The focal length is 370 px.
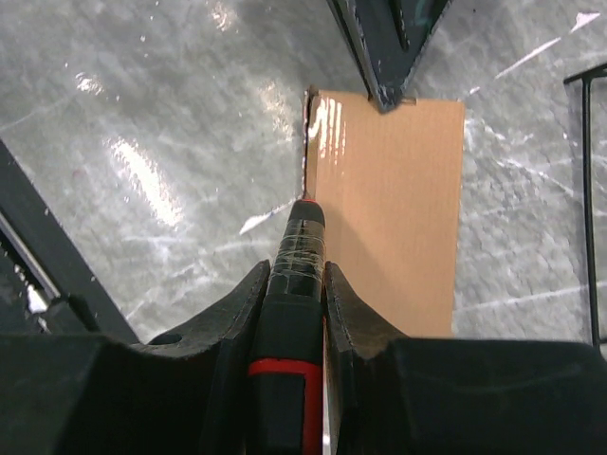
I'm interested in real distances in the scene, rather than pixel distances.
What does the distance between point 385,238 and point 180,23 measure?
0.670 ft

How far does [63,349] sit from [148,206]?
0.250 meters

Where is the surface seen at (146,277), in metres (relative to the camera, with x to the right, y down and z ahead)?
(-0.118, 0.037, 0.267)

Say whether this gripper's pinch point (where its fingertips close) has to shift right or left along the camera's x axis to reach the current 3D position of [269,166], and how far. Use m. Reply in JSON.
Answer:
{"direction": "left", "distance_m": 0.024}

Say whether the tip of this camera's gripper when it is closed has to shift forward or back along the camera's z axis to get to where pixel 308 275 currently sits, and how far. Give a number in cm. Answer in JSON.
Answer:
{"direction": "back", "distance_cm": 2.7}

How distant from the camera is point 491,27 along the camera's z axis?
28.1 centimetres

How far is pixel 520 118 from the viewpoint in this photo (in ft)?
0.948

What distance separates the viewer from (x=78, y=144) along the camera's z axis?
256mm

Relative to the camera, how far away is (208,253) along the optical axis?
271mm

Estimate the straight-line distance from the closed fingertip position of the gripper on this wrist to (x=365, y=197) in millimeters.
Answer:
91

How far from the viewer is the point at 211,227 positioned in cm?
27.0

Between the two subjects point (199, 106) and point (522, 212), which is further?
point (522, 212)

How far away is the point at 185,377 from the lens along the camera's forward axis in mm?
50

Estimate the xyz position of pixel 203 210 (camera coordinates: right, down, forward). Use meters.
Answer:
(-0.077, -0.010, 0.268)

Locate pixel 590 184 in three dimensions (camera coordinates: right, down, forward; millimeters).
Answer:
(216, -32, 284)

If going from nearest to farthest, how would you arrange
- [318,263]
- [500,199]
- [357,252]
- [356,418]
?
1. [356,418]
2. [318,263]
3. [357,252]
4. [500,199]

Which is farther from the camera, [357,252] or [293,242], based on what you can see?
[357,252]

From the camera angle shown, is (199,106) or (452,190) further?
(199,106)

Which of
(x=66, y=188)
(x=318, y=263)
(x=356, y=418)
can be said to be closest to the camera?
(x=356, y=418)

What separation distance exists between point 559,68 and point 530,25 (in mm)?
41

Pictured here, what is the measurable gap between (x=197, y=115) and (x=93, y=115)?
0.071 m

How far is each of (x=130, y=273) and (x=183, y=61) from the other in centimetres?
15.5

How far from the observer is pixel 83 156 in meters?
0.257

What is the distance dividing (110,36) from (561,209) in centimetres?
36.3

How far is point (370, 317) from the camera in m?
0.090

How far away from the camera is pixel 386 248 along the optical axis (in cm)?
22.6

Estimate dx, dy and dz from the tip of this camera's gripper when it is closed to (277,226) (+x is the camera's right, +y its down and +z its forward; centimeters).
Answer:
(-1.9, -1.8, 12.5)
